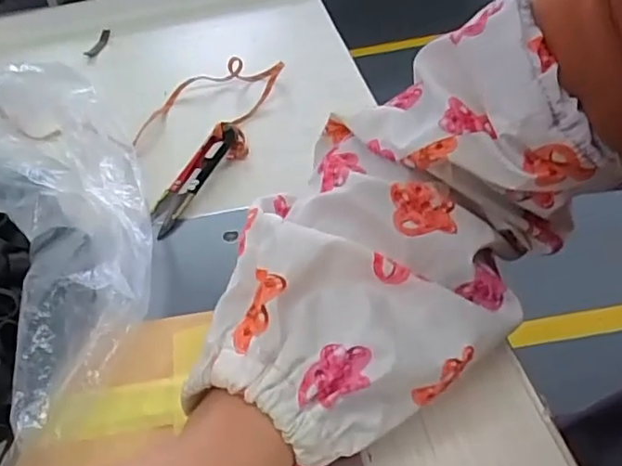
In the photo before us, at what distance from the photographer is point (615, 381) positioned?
490 millimetres

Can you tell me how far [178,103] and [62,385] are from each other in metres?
0.268

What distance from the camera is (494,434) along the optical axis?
0.260 metres

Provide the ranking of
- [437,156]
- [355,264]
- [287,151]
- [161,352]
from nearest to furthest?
[355,264]
[437,156]
[161,352]
[287,151]

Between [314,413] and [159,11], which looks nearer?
[314,413]

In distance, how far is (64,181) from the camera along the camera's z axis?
0.322 meters

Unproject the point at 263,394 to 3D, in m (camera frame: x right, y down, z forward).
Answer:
(-0.017, 0.054, 0.206)

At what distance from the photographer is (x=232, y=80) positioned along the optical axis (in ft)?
1.572

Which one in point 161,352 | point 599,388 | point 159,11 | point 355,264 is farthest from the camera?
point 159,11

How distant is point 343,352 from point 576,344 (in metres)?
0.342

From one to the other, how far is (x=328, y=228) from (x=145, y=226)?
0.384ft

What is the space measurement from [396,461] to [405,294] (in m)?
0.070

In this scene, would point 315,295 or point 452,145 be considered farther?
point 452,145

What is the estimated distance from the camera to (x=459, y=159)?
0.252 meters

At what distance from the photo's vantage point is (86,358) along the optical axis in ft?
0.900

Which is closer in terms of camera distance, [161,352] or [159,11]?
[161,352]

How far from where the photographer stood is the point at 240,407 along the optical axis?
0.208m

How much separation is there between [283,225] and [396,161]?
6.8 centimetres

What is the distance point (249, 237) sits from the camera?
243 mm

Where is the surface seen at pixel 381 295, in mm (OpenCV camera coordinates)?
(26, 23, 234)

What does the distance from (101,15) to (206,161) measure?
0.311 meters

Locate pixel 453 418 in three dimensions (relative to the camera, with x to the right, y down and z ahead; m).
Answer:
(0.058, 0.076, 0.265)

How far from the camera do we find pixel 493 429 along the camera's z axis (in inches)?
10.30
